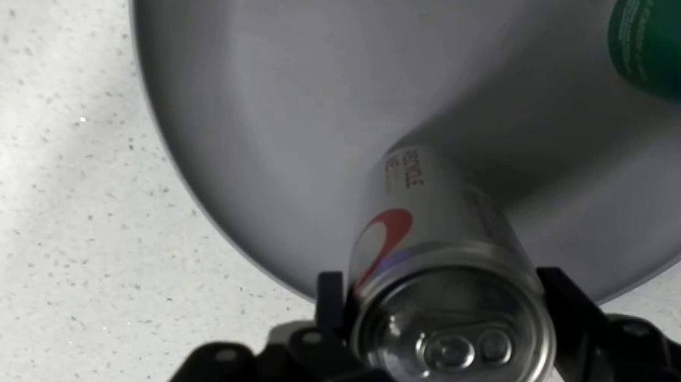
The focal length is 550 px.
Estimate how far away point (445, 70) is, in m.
0.221
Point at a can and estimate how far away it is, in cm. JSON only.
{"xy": [452, 329], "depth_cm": 14.3}
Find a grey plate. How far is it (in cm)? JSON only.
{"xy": [309, 70], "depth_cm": 22.1}
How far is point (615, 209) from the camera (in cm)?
24.8
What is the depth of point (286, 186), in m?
0.243
